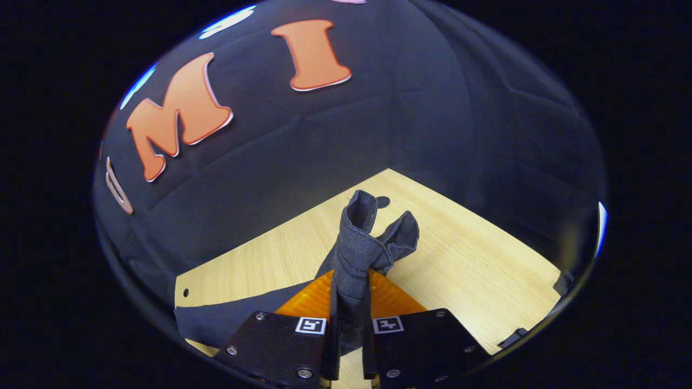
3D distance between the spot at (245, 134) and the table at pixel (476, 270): 61.8 centimetres
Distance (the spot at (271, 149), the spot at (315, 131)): 13.2 centimetres
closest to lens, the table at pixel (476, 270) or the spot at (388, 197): the table at pixel (476, 270)
